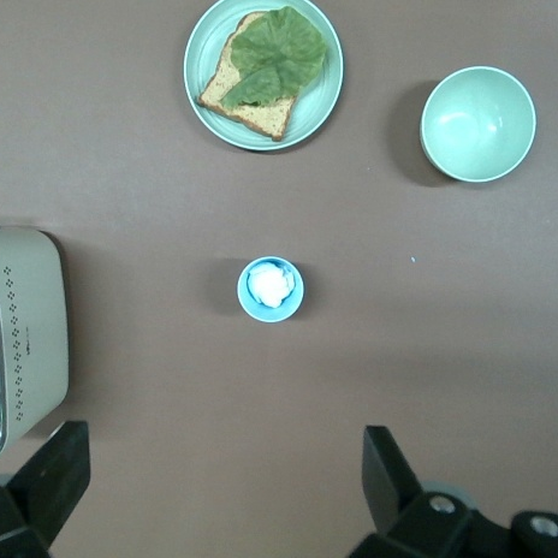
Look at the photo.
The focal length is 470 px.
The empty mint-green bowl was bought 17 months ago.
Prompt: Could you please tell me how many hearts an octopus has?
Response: An octopus has three hearts.

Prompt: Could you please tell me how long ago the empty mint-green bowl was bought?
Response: The empty mint-green bowl was bought 17 months ago.

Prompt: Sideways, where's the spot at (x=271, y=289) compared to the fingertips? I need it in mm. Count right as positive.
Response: +28

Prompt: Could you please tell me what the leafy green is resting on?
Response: The leafy green is on a slice of bread.

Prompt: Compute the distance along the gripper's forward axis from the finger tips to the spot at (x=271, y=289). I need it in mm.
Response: 428

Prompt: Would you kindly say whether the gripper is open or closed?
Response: The gripper is open.

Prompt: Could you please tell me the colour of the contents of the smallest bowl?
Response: White.

